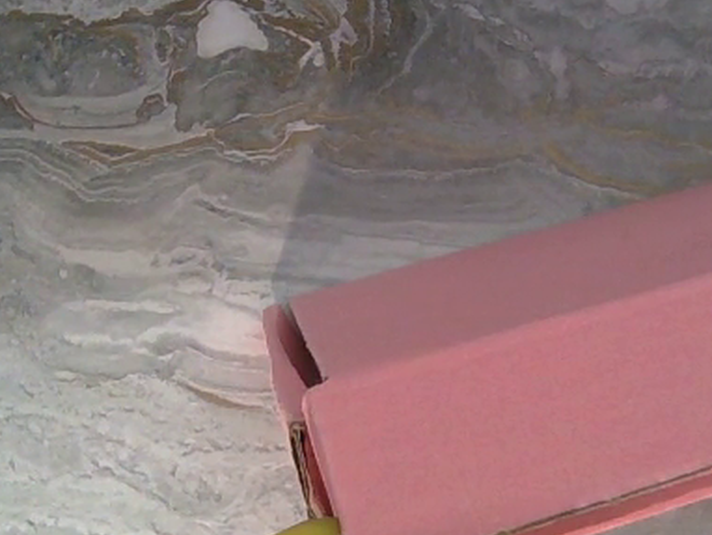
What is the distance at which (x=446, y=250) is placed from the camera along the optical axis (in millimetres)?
231

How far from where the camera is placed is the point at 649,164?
0.787ft

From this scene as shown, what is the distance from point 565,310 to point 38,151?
0.573 ft

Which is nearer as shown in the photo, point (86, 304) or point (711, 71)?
point (86, 304)

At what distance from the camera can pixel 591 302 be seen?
105 mm

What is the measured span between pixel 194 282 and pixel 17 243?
0.177 feet

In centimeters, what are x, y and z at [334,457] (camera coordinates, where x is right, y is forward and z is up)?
(-0.3, 9.2, -2.4)

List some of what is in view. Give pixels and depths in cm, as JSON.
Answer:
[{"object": "pink box", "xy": [621, 381], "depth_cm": 9.9}]

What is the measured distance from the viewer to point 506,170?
23.4cm

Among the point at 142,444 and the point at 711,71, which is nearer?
the point at 142,444

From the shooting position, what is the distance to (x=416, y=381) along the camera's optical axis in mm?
97

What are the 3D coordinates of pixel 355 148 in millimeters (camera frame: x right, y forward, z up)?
(0, 229, 37)

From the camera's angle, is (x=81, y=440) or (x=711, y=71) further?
(x=711, y=71)

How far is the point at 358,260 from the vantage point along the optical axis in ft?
0.75

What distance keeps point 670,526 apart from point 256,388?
0.14 meters

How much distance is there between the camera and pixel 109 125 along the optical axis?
8.69 inches

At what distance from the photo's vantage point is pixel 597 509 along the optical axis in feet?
0.31

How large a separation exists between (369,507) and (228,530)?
0.14 meters
